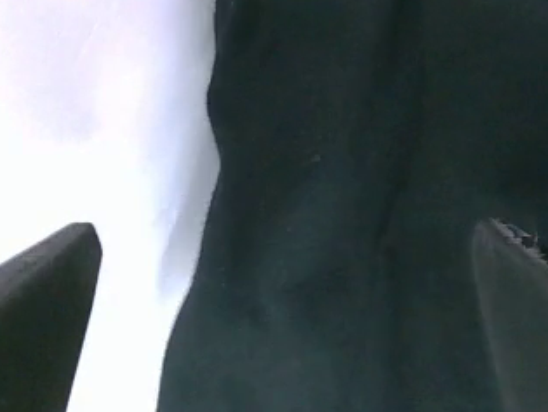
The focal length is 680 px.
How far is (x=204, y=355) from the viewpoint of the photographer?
0.719 feet

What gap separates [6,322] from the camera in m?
0.103

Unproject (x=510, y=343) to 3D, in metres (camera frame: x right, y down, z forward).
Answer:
(0.045, 0.026, 0.129)

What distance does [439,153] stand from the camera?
0.593 ft

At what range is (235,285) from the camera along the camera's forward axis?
0.206 meters

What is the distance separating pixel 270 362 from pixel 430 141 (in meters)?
0.082

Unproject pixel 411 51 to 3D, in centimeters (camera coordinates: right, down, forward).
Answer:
(3.7, -4.2, 18.0)

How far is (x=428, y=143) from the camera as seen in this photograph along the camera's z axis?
0.182 meters

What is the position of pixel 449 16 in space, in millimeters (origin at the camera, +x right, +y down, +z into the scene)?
(46, -50, 174)

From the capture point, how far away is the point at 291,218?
19.3 cm

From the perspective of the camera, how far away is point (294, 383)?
0.675 ft

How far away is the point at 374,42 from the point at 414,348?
84mm

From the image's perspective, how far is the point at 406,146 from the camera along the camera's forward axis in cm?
18.5

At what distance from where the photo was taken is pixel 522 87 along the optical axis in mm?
167

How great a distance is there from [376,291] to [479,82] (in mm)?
64
